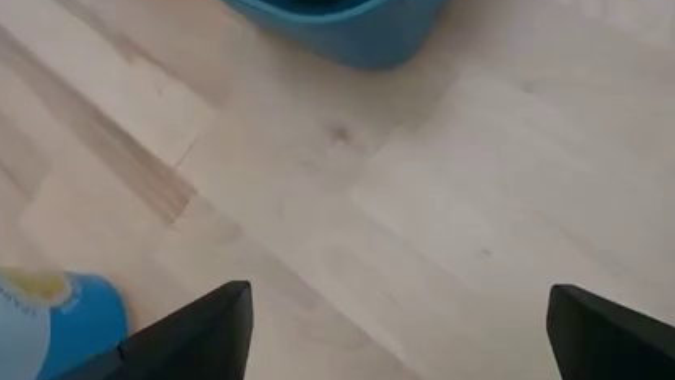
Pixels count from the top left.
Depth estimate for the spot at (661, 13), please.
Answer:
Roughly 0.242m.
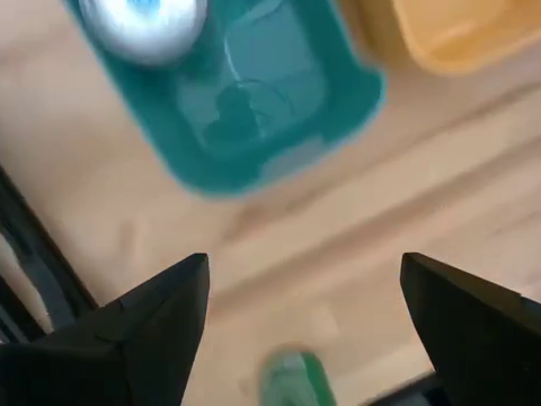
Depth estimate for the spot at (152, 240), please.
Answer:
Roughly 0.313m.
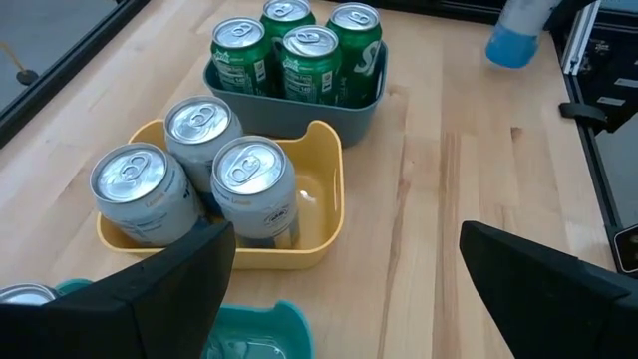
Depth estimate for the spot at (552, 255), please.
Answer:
Roughly 0.078m.
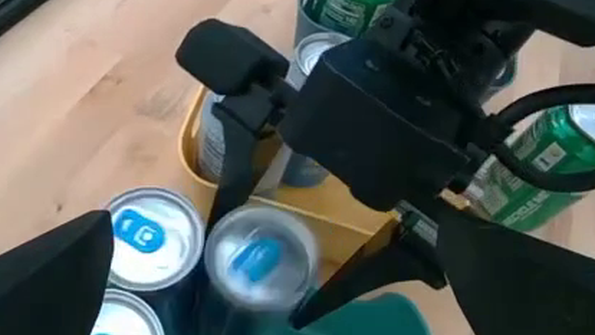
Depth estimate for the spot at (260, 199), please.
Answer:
Roughly 0.295m.
